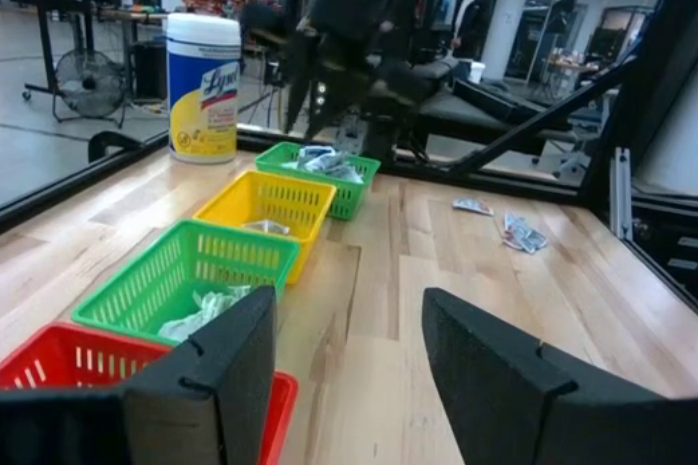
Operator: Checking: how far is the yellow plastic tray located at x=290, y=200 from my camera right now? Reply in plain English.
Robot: The yellow plastic tray located at x=290, y=200 has a depth from the camera of 0.533 metres.
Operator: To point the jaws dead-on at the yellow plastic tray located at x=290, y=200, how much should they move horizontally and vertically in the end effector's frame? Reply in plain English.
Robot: Aligning the claw with the yellow plastic tray located at x=290, y=200 in the gripper frame takes 0.040 metres left and 0.092 metres down.
